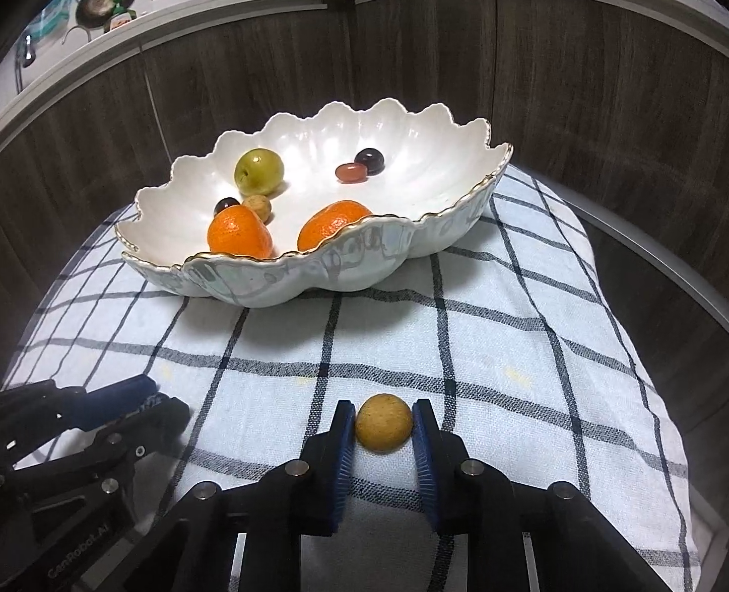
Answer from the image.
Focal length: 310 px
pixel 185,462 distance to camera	114 mm
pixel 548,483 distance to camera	89 mm
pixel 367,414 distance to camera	110 mm
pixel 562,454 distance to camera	95 mm
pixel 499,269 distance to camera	179 mm
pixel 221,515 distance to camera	58 mm
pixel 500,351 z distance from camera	138 mm
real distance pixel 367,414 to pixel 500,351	72 mm
